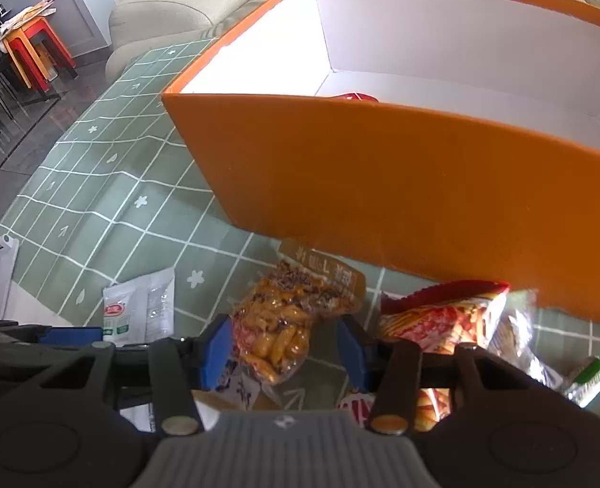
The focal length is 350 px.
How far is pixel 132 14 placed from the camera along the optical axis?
0.578 m

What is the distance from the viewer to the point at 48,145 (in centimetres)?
137.9

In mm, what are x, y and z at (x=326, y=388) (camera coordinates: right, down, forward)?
(14, 77, 178)

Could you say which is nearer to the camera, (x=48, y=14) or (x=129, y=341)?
(x=129, y=341)

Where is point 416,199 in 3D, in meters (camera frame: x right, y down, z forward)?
(0.049, -0.019, 0.145)

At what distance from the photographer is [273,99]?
13.2 centimetres

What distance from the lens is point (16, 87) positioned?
1.878m

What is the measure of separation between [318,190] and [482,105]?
0.204 m

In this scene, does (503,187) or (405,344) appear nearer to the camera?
(405,344)

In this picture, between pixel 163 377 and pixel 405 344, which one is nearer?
pixel 163 377

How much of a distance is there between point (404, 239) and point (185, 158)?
22.1 cm

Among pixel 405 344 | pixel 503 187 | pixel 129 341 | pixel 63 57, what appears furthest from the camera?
pixel 63 57

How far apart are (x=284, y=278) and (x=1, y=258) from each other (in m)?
0.335

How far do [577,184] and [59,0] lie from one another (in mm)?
2490

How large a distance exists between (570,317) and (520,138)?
13.2 cm

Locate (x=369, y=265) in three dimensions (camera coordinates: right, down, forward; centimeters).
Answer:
(4.1, 1.3, 21.1)

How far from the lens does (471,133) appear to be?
0.347 feet

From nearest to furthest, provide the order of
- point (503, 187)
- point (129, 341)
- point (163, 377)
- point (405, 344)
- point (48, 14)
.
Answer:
point (163, 377) → point (405, 344) → point (503, 187) → point (129, 341) → point (48, 14)

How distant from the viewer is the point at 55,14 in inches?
59.19

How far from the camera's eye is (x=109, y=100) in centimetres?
44.0

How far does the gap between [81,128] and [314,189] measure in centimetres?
41.9

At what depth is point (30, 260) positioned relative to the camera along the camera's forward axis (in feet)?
0.950

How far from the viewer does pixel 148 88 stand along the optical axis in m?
0.423
